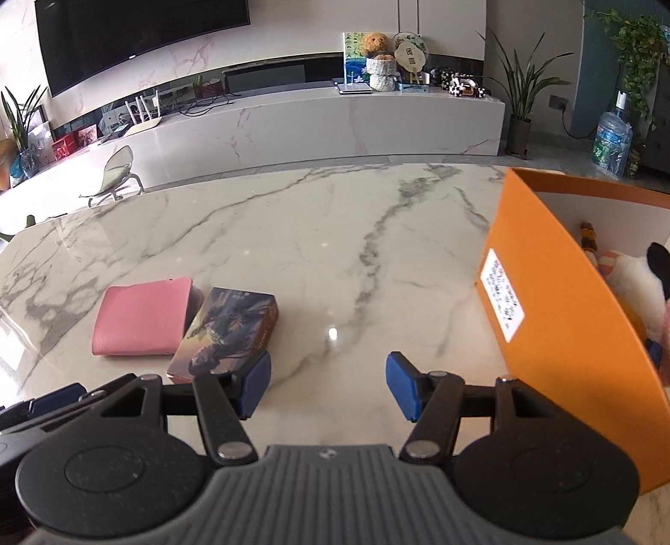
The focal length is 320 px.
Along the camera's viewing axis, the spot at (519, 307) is 18.9 centimeters out.
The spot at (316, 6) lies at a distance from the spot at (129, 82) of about 102.6 centimeters.
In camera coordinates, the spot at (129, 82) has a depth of 120.9 centimeters.
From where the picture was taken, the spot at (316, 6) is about 111.2 centimeters away.
